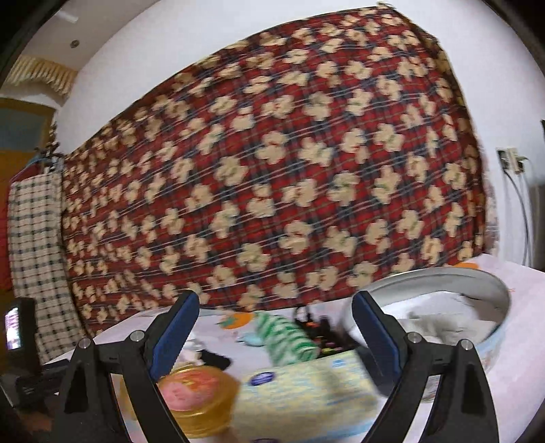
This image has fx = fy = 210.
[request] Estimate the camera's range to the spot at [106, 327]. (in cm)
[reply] 65.4
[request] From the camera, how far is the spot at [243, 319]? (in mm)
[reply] 490
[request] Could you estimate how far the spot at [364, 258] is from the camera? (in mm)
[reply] 454
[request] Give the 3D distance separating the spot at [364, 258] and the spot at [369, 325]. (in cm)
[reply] 40.1
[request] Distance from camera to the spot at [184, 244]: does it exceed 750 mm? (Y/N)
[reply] N
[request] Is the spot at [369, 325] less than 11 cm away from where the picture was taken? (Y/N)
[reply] Y
